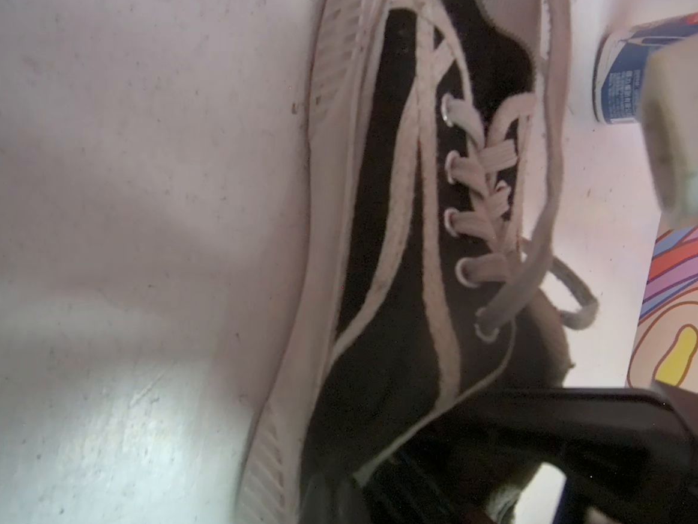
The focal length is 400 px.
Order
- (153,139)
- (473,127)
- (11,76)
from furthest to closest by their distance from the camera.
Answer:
(473,127) > (153,139) > (11,76)

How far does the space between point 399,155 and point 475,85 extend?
4.1 cm

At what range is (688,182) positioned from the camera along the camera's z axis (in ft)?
0.273

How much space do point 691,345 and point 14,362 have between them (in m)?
0.741

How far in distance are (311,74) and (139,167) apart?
6.2 cm

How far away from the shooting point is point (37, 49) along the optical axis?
0.082m

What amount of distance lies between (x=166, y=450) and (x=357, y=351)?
0.064 metres

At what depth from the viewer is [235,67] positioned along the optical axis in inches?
4.43

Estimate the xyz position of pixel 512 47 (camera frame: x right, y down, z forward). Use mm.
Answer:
(56, -69, 143)

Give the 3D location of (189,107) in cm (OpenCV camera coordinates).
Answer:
(-4.3, -3.8, 10.5)

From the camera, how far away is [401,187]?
4.37 inches

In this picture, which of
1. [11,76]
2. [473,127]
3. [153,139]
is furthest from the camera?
[473,127]

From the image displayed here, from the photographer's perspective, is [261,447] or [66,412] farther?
[261,447]

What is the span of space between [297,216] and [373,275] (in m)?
0.039

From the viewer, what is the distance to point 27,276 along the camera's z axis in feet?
0.283

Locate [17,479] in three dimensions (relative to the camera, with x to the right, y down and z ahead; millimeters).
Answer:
(-79, 49, 90)

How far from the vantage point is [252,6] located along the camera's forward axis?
11.3 centimetres

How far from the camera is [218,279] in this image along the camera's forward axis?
0.391ft

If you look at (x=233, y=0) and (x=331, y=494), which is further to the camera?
(x=233, y=0)

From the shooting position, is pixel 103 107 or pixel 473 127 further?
pixel 473 127

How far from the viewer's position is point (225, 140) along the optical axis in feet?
0.373

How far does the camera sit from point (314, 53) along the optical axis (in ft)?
0.427
